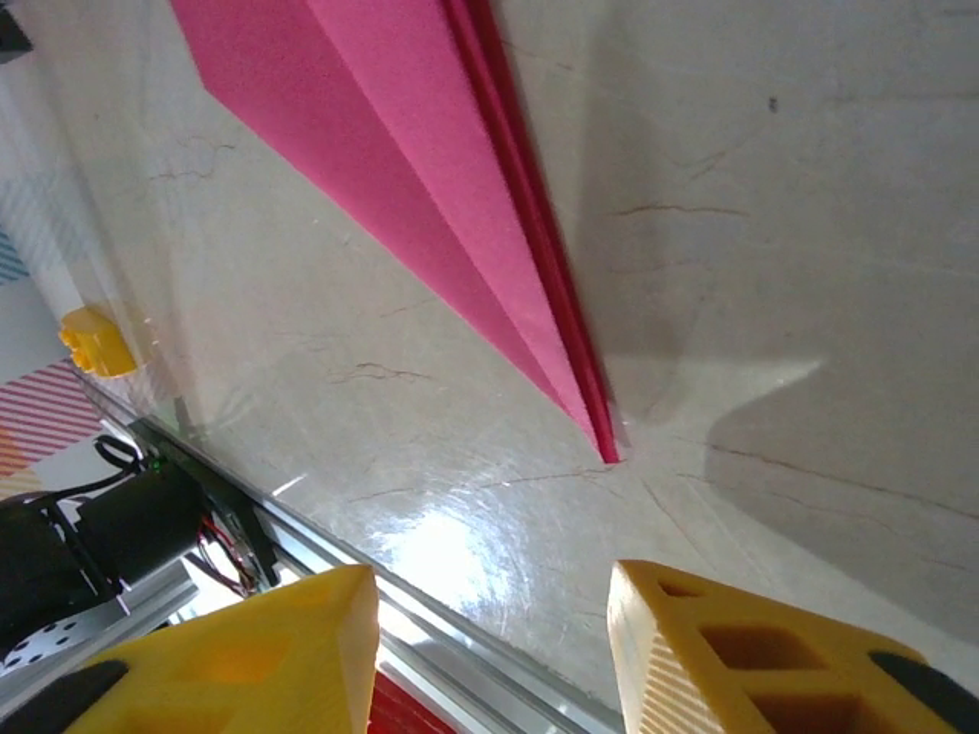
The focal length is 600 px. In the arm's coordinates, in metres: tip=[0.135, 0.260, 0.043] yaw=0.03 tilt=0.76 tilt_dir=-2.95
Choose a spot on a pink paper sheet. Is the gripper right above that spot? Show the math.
Pink paper sheet: at (386, 98)
Spot straight below the gripper: (616, 480)
Gap right in the picture ≈ -0.052 m
Gap up in the picture ≈ 0.063 m
Picture right, in the arm's axes = (cos(yaw), sin(yaw)) = (cos(0.03), sin(0.03)) = (1.000, 0.030)
Picture up, in the arm's axes = (-sin(yaw), cos(yaw)) = (-0.030, 1.000)
Move = gap right × picture right + gap up × picture up = -0.052 × (1.000, 0.030) + 0.063 × (-0.030, 1.000) = (-0.054, 0.061) m
New position = tip + move = (0.135, 0.260) + (-0.054, 0.061) = (0.081, 0.321) m
Distance to move = √((-0.054)² + 0.061²) = 0.081 m
Lined up (within 0.02 m)? 0.081 ≥ 0.02, so no
